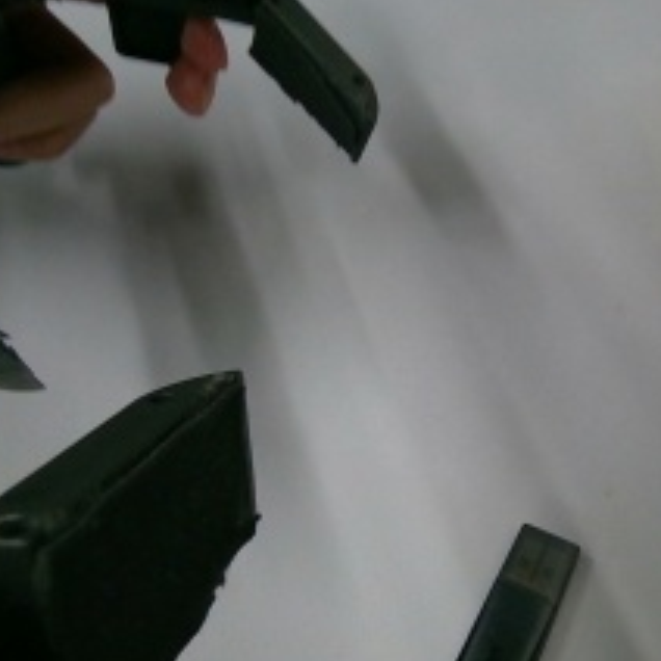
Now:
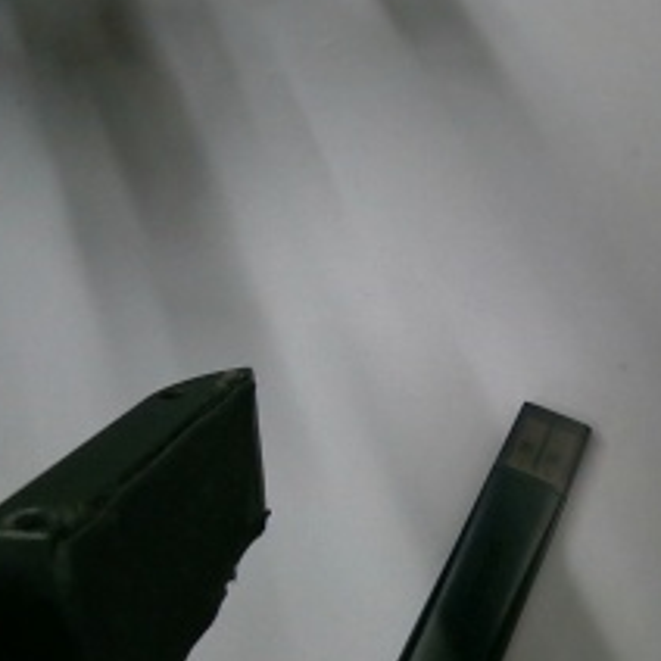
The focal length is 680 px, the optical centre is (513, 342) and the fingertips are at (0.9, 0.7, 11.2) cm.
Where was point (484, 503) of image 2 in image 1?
[487, 612]
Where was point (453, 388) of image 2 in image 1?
[463, 512]
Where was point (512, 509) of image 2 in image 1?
[512, 616]
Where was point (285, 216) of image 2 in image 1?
[325, 357]
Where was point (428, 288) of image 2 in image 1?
[443, 422]
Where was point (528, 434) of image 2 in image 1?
[526, 552]
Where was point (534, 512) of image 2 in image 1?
[531, 620]
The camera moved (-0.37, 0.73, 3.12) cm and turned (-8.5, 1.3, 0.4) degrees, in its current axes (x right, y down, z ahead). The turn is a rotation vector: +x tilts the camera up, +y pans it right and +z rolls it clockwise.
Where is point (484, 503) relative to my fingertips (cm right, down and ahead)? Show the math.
Same point in image 1: (487, 612)
Lens distortion: small
Without the rotation = (487, 612) rotated by (8.5, -1.3, -0.4) degrees = (475, 501)
Disparity in x = 475 - 484 = -9 px, too small to triangulate
Depth ≈ 13.7 cm
Right of the camera = (x - centre x) × depth / focal length = (484 - 513) × 13.7 / 680 = -0.6 cm
Down from the camera = (y - centre y) × depth / focal length = (503 - 342) × 13.7 / 680 = 3.2 cm
From the fingertips = (right, down, depth) - fingertips = (-0.6, 3.2, 13.7) - (0.9, 0.7, 11.2) = (-1.5, 2.5, 2.5) cm
Between the fingers? no
